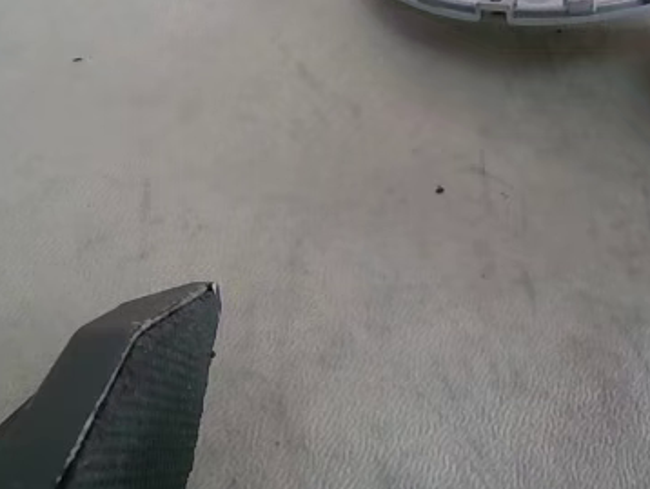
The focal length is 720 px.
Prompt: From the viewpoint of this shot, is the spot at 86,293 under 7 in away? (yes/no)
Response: yes

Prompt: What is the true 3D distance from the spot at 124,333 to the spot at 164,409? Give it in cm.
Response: Taking depth into account, the spot at 124,333 and the spot at 164,409 are 1.0 cm apart.

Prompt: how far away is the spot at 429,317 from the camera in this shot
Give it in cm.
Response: The distance from the camera to the spot at 429,317 is 10.0 cm.

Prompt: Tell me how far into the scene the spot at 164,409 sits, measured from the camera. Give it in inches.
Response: Measured from the camera, the spot at 164,409 is 3.1 in away.

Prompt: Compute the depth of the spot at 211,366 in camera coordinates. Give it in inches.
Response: The spot at 211,366 sits 3.5 in from the camera.

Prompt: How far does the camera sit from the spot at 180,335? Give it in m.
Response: In this image, the depth of the spot at 180,335 is roughly 0.086 m.

